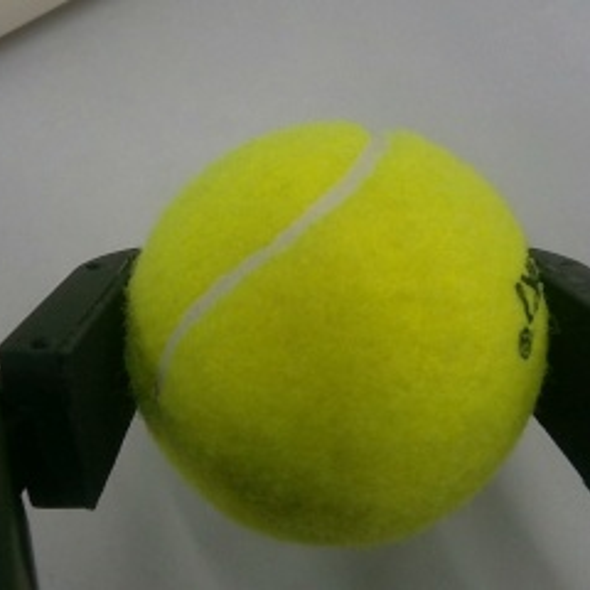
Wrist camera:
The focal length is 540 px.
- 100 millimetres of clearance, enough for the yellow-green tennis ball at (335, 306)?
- yes
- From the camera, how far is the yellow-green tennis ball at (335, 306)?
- Roughly 68 millimetres from the viewpoint.
